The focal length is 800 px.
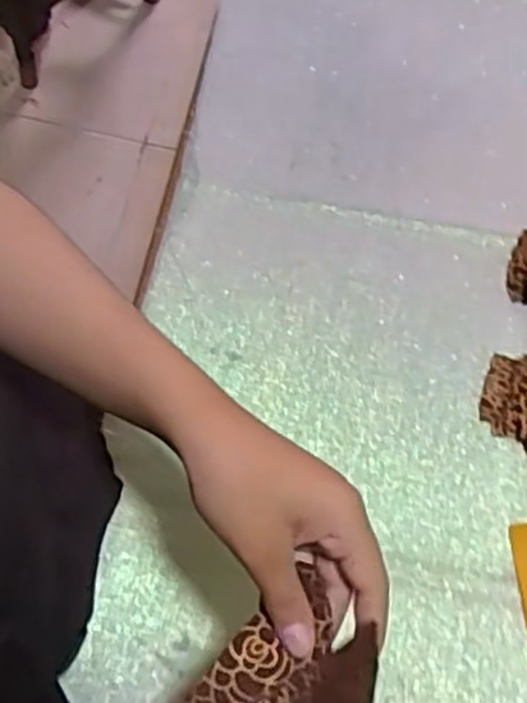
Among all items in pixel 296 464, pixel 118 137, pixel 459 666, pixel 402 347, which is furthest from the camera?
pixel 118 137

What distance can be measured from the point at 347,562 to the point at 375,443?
0.748 feet

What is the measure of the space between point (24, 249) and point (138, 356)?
0.082 meters

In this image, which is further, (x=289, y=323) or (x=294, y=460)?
(x=289, y=323)

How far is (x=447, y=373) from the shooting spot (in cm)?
60.7

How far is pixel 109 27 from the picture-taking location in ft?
5.177

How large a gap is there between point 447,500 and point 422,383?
8.4cm

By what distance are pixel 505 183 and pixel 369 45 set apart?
0.179m

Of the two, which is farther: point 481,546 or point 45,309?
point 481,546

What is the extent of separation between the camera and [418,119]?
677mm

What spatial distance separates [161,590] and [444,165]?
0.398 metres

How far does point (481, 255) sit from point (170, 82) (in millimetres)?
1091

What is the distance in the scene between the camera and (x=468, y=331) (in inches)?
24.29

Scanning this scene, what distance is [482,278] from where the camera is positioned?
632 millimetres

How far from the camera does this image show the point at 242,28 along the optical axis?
688 mm

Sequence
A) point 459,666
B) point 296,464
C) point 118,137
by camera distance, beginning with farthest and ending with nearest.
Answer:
1. point 118,137
2. point 459,666
3. point 296,464

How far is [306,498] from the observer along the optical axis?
1.209 feet

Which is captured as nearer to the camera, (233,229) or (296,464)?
(296,464)

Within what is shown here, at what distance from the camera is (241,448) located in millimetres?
372

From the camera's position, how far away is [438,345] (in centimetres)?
61.3

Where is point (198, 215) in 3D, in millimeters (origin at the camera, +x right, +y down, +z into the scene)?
(-52, -110, 634)

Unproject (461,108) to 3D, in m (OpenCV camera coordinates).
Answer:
(0.174, -0.214, 0.684)

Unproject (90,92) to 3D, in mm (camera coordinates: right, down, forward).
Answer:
(-342, -509, 1518)
